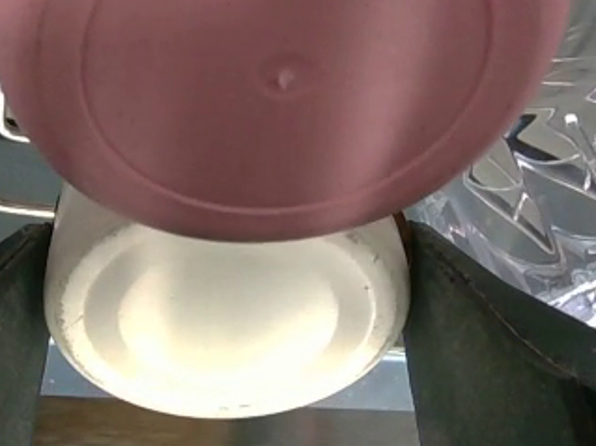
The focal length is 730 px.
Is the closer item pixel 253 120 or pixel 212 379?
pixel 253 120

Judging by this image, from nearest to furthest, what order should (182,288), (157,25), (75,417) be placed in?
(157,25)
(182,288)
(75,417)

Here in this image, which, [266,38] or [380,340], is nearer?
[266,38]

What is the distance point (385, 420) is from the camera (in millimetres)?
202

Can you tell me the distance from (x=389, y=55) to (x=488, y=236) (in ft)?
0.350

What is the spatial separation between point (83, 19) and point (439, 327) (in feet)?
0.268

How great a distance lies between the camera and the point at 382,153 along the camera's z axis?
0.078 metres

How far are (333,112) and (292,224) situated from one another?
0.020m

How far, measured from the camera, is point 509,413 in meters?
0.094

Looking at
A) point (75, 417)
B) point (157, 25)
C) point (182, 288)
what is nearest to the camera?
point (157, 25)

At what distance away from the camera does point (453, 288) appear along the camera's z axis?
115 millimetres

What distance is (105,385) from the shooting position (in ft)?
0.450

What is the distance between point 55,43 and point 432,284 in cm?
8.2

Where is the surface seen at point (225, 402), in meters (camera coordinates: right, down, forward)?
(-0.015, 0.035, 0.145)

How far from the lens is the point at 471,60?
6.9 centimetres

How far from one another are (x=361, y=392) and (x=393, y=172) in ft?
1.148

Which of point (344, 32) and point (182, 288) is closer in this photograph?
point (344, 32)

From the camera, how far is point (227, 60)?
65 mm

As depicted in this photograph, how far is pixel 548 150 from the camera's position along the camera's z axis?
6.33 inches

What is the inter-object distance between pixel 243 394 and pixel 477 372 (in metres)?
0.055

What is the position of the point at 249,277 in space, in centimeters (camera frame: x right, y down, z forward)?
(-0.8, 0.9, 12.2)

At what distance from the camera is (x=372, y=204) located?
0.284ft

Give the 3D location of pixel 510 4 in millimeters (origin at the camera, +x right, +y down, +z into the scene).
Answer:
(19, -19, 65)
